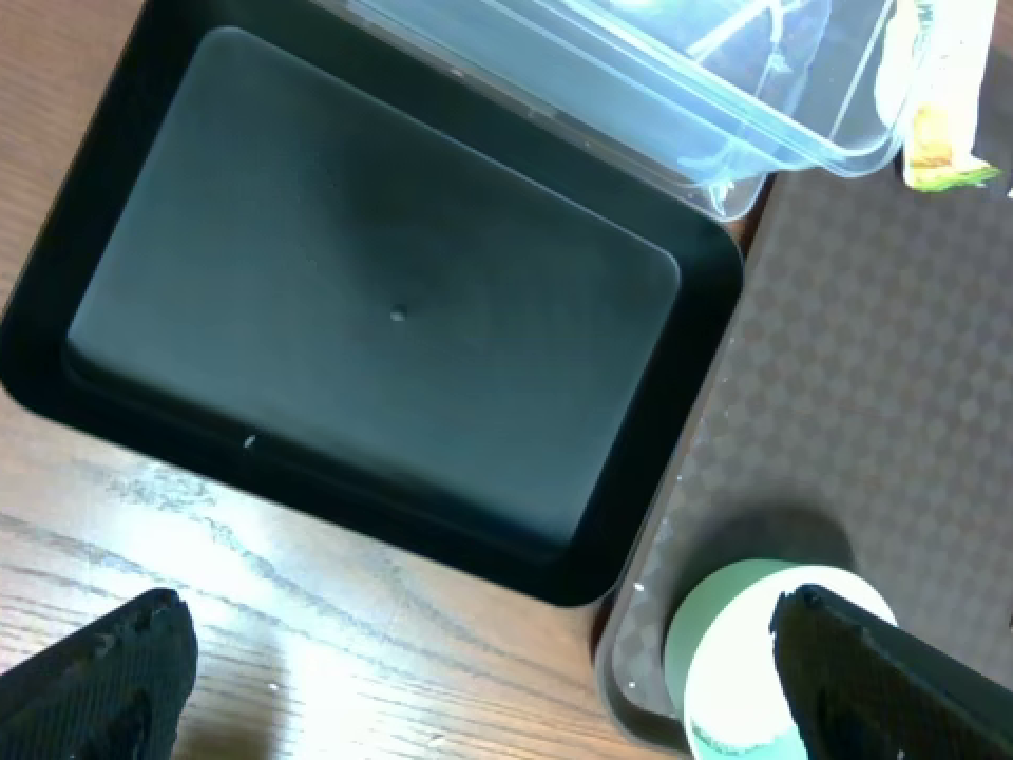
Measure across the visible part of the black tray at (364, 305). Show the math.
True span ≈ 28.8 cm
Opposite edges: (75, 166), (680, 425)
Apparent span = √((680 - 75)² + (425 - 166)²) = 658 px
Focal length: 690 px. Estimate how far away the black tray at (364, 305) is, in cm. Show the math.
Depth = focal length × true span / apparent span = 690 × 28.8 / 658 = 30.2 cm
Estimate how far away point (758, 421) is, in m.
0.36
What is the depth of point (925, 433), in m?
0.39
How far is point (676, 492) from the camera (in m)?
0.35
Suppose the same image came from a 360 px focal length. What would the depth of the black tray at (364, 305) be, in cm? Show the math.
Depth = focal length × true span / apparent span = 360 × 28.8 / 658 = 15.8 cm
